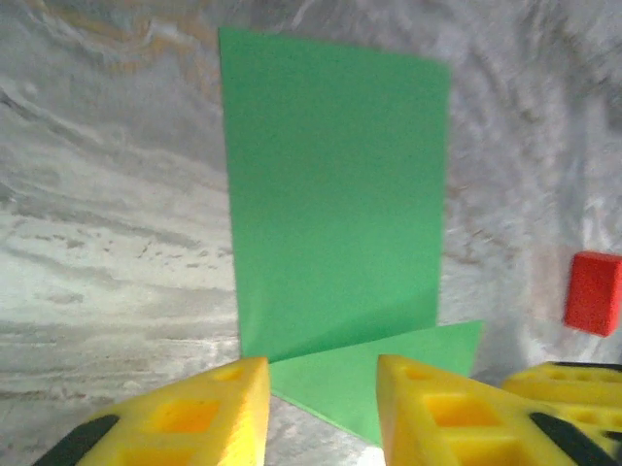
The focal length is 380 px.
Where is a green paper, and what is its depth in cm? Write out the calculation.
Pixel: (335, 130)
Endpoints: (334, 45), (351, 344)
Apparent size = √((351 − 334)² + (344 − 45)²) = 299 px
Actual size ≈ 10.5 cm
Depth = focal length × actual size / apparent size = 380 × 10.5 / 299 = 13.3 cm
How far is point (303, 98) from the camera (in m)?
0.12
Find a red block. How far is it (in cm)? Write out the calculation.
Pixel: (595, 291)
Endpoints: (589, 332), (601, 254)
Apparent size = √((601 − 589)² + (332 − 254)²) = 79 px
Actual size ≈ 6.2 cm
Depth = focal length × actual size / apparent size = 380 × 6.2 / 79 = 29.8 cm
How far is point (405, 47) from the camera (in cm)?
14.0
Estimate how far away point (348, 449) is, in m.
0.16
